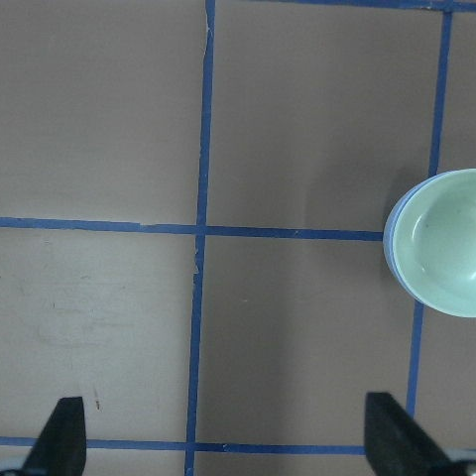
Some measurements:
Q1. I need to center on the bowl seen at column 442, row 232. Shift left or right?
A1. Right, judging by the image.

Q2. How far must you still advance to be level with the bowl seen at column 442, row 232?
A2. About 327 millimetres.

